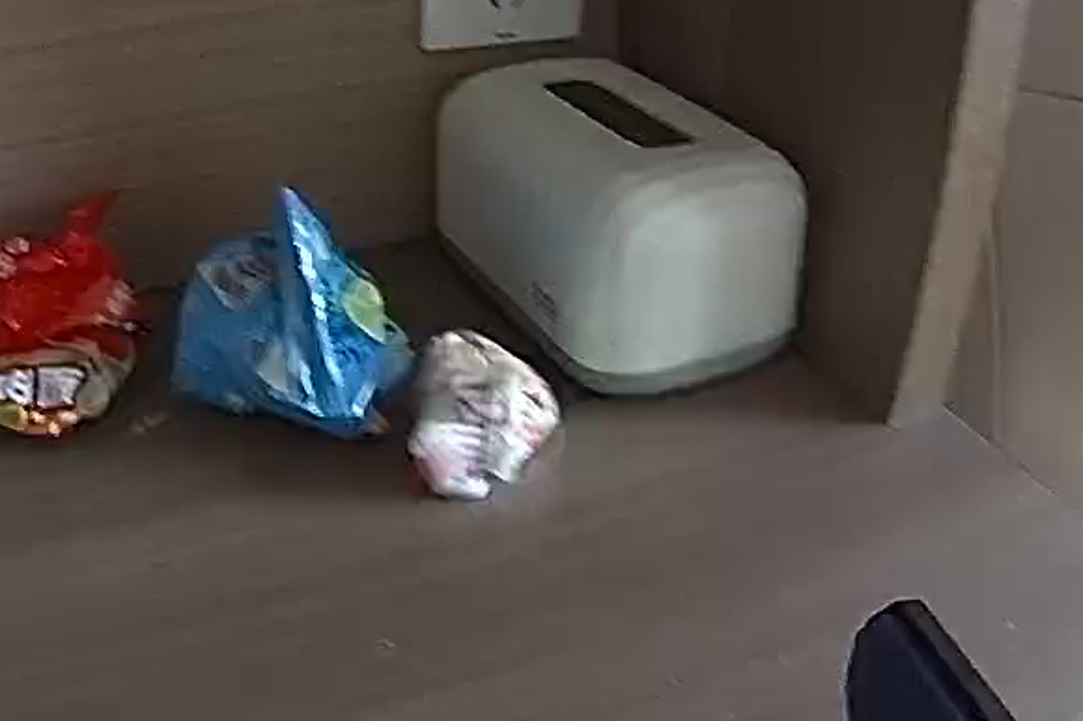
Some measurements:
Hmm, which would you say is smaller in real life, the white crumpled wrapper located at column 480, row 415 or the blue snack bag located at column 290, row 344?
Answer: The white crumpled wrapper
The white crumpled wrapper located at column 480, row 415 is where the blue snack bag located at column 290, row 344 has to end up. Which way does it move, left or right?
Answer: Right
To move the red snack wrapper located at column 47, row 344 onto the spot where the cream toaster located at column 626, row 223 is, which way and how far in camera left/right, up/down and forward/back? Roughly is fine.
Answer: Right 22 cm / up 5 cm / back 2 cm
